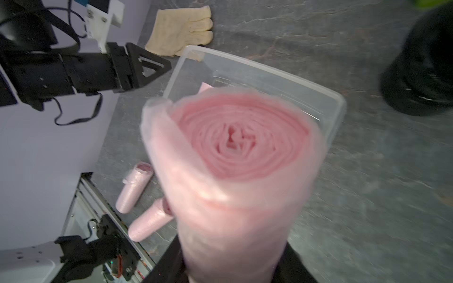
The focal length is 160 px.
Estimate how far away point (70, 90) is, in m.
0.220
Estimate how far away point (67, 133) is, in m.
0.525
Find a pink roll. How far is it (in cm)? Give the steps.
Location: (136, 181)
Edges: (123, 181), (142, 192)
Size in the image = √((142 - 123)² + (192 - 181)²) = 22 px
Real size ≈ 5.5 cm
Distance from the camera = focal length × real size / size in the image = 160 × 5.5 / 22 = 40.0 cm
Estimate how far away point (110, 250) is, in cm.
43.4
